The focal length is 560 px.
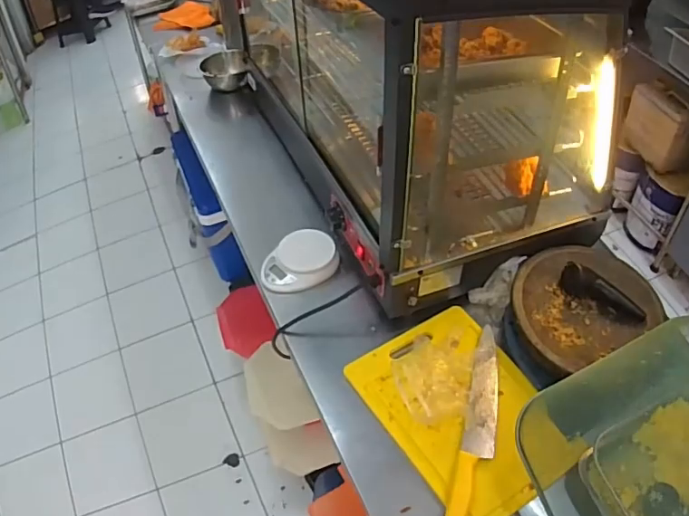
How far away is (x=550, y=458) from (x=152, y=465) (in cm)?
134.4

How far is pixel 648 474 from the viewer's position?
29.59 inches

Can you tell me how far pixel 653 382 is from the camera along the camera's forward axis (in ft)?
2.63

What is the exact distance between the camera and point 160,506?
154.6 centimetres

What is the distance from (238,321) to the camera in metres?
1.66

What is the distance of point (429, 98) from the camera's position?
2.459 ft

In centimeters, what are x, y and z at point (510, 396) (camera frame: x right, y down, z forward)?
(26.5, 21.1, 83.4)

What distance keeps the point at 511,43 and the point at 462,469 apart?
0.68m

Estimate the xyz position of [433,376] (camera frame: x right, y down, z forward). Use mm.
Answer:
(139, 180, 837)

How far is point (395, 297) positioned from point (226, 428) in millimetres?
1066

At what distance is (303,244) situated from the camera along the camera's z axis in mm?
1068

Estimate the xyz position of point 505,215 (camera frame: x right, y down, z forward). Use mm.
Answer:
(288, -82, 972)

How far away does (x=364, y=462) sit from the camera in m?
0.79

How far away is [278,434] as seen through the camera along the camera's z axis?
144.3cm

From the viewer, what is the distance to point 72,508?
152.0 cm
